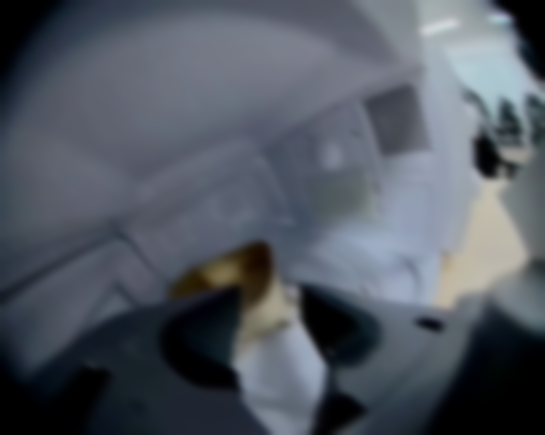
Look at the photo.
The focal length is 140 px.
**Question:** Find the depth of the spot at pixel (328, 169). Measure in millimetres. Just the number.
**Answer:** 187

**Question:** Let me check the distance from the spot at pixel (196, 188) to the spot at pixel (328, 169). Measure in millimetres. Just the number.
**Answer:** 232

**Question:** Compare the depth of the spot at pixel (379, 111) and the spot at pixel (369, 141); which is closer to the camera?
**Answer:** spot at pixel (379, 111)

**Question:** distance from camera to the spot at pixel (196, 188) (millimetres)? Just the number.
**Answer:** 236

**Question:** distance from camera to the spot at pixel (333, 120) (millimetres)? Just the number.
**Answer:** 143

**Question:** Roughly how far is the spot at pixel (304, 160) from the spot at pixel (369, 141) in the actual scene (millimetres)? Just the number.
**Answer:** 111

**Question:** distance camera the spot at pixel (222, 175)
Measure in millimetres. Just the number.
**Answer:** 261

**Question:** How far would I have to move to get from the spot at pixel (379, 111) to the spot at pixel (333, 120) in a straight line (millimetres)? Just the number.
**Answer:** 59

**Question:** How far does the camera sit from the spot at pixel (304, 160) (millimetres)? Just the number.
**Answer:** 218

